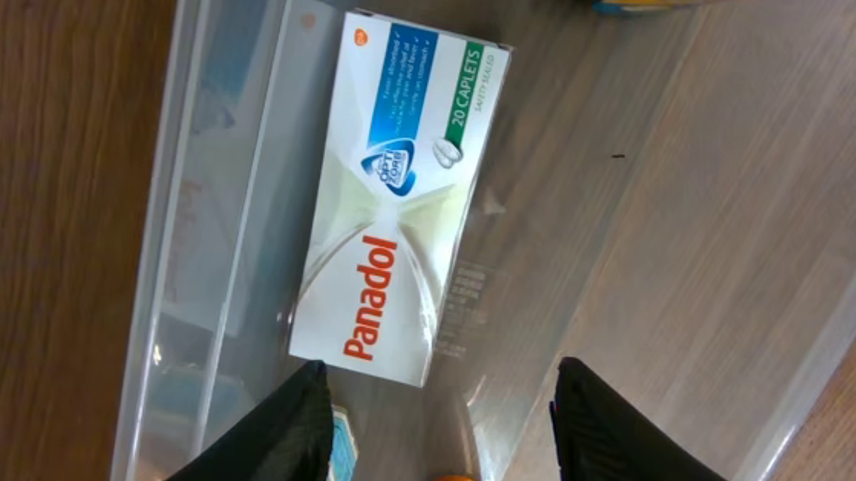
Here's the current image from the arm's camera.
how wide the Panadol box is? 0.048 m
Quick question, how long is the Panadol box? 0.119 m
